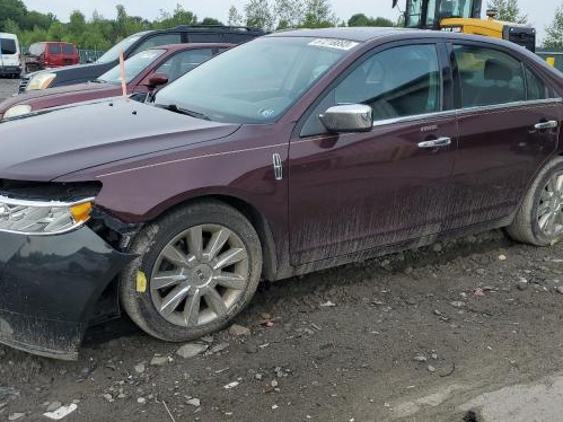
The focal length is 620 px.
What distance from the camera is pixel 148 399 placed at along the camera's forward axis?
2.91 meters

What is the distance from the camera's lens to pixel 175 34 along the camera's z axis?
10755mm

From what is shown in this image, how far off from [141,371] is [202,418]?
51 centimetres

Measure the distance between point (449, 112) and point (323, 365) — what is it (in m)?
1.98

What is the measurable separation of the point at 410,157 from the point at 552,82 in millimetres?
1739

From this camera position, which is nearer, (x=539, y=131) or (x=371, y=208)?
(x=371, y=208)

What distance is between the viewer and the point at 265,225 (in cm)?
352

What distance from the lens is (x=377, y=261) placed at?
4.69m

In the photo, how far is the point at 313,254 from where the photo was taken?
3.75 metres

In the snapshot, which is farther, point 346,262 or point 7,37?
point 7,37

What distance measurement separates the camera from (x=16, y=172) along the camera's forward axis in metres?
2.94

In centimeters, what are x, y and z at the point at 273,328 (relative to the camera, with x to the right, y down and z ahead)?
(-5, 69, 363)

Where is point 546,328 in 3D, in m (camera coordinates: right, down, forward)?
(1.59, 0.71, 3.77)

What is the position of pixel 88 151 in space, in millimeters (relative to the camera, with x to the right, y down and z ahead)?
(-977, -300, 3107)

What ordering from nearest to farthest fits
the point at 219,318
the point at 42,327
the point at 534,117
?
the point at 42,327
the point at 219,318
the point at 534,117

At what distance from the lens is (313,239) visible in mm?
3709

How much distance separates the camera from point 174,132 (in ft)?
11.1

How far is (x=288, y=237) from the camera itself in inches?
142

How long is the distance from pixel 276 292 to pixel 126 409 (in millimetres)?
1476

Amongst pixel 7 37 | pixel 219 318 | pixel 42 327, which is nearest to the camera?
pixel 42 327

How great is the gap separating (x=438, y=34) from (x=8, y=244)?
10.3 feet

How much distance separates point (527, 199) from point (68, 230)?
353 centimetres

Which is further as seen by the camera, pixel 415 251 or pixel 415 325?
pixel 415 251
